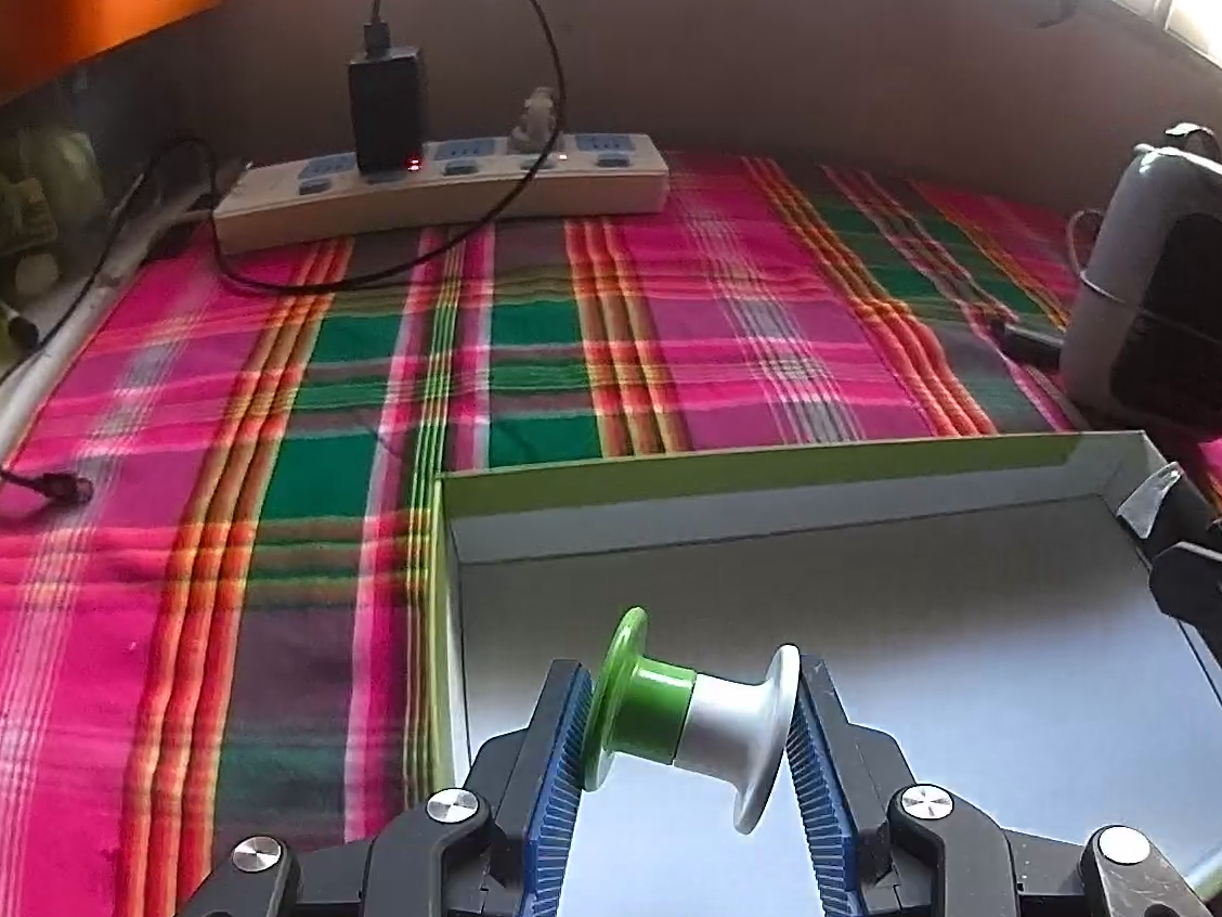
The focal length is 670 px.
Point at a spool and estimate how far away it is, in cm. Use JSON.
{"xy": [725, 730], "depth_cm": 10.2}
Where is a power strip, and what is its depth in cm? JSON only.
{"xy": [598, 172], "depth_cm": 32.0}
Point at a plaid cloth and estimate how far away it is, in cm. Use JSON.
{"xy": [165, 671], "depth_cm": 14.0}
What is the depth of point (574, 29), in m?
0.381
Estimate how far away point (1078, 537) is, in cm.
21.5
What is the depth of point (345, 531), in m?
0.181
